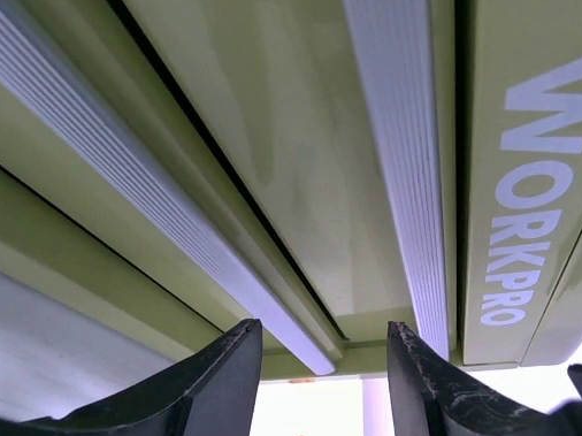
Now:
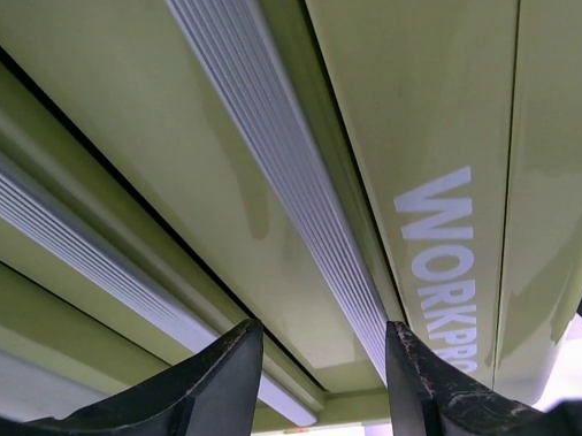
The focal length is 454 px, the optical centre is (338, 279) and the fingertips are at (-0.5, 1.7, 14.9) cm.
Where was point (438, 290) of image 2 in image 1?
[516, 221]
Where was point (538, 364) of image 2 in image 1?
out of view
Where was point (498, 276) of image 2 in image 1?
out of view
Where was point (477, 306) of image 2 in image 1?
[551, 244]
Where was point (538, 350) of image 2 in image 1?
out of view
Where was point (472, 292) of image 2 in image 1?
[552, 226]
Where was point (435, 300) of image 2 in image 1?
[507, 234]
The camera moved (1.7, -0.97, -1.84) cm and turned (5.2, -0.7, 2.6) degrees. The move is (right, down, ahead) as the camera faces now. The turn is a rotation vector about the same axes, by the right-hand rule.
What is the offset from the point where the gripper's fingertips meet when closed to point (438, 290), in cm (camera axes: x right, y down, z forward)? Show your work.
In image 1: (516, 221)
Lens distortion: small
Without the rotation = (516, 221) rotated by (-5.2, 0.7, -2.6) degrees = (519, 254)
Disparity in x = 519 - 438 = 81 px
Pixels from centre = 519 - 338 = 181 px
Depth = (focal length * move right - pixels from centre * move ahead) / disparity = (454 * 1.7 - 181 * (-1.84)) / 81 = (771.8 - (-333.04)) / 81 = 1104.84 / 81 = 13.6 cm
Right of the camera = (x - centre x) * depth / focal length = (438 - 338) * 13.6 / 454 = 3.0 cm
Down from the camera = (y - centre y) * depth / focal length = (290 - 279) * 13.6 / 454 = 0.3 cm
From the fingertips = (right, down, depth) - fingertips = (3.0, 0.3, 13.6) - (-0.5, 1.7, 14.9) = (3.5, -1.4, -1.3) cm
Is that point where the fingertips would close? no
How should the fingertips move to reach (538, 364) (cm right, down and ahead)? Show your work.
In image 1: out of view, so can't triangulate
Estimated depth: about 19.6 cm
Right of the camera = (x - centre x) * depth / focal length = (538 - 338) * 19.6 / 454 = 8.6 cm
Down from the camera = (y - centre y) * depth / focal length = (364 - 279) * 19.6 / 454 = 3.7 cm
From the fingertips = (right, down, depth) - fingertips = (8.6, 3.7, 19.6) - (-0.5, 1.7, 14.9) = (9.1, 2.0, 4.7) cm
Is that point where the fingertips would close? no
